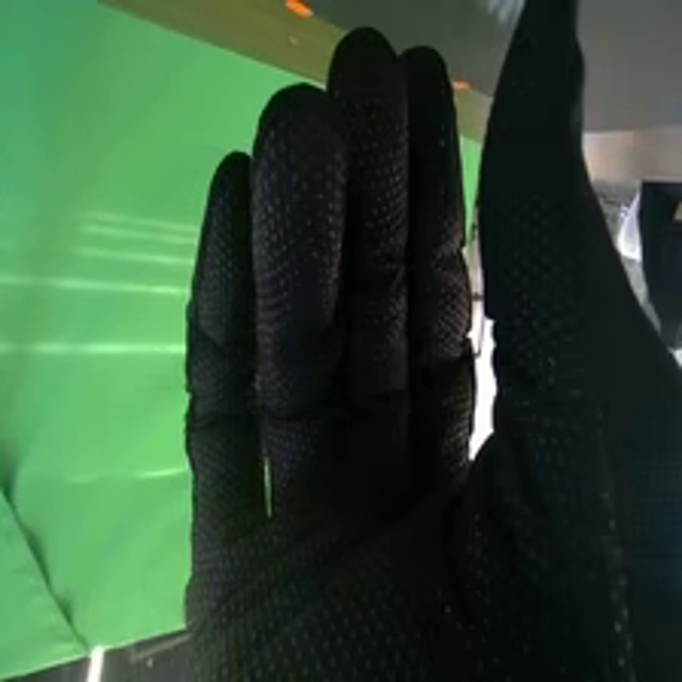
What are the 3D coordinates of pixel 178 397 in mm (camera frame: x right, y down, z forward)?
(-507, 100, 1046)

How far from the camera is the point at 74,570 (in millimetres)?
1008

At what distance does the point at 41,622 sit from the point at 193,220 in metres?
0.798

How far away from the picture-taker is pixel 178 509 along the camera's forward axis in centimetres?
110.7

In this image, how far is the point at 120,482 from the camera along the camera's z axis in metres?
1.014

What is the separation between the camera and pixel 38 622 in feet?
3.277

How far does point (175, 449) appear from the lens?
1.071 m

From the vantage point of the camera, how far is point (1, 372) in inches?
35.71

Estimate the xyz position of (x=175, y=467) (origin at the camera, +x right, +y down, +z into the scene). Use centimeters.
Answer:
(-53.7, 22.9, 108.5)

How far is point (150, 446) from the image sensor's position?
1.026 metres

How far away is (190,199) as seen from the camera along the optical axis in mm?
1007

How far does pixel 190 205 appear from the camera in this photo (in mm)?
1008

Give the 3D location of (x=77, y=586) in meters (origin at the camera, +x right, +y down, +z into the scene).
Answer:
(-0.795, 0.415, 1.015)
